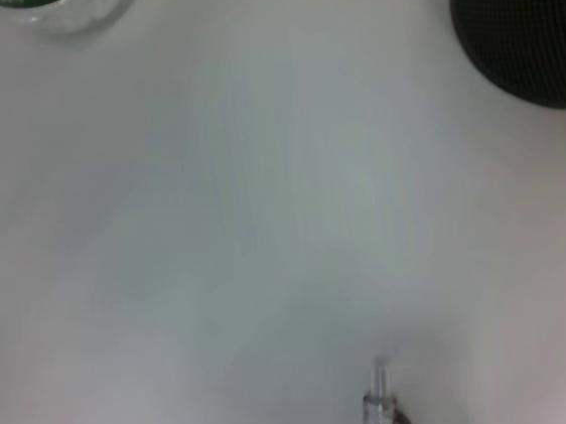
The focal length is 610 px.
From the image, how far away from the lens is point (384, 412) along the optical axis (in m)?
0.196

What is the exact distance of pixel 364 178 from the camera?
0.684 ft

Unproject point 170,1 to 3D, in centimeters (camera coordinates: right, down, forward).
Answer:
(-4.0, -7.6, 22.2)

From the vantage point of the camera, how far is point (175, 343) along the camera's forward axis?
206 millimetres

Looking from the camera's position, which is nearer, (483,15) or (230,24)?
(483,15)

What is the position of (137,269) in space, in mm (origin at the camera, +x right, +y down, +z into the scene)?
(-50, 20, 210)

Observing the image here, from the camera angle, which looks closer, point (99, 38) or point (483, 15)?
point (483, 15)

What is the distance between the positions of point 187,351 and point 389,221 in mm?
81

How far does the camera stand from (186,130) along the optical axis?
0.707 ft

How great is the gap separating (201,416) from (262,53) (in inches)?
4.97

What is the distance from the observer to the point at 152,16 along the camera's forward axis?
0.729 feet

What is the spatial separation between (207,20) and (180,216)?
7.1 cm

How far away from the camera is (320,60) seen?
21.5cm

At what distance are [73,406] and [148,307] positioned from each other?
0.134ft

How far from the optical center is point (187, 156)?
21.4 centimetres

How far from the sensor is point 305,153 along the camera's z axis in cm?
21.1

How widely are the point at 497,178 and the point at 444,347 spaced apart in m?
0.059

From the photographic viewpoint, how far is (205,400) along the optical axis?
0.202 meters

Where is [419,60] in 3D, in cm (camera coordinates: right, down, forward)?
(4.7, -5.2, 21.3)

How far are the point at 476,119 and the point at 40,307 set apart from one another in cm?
16.2
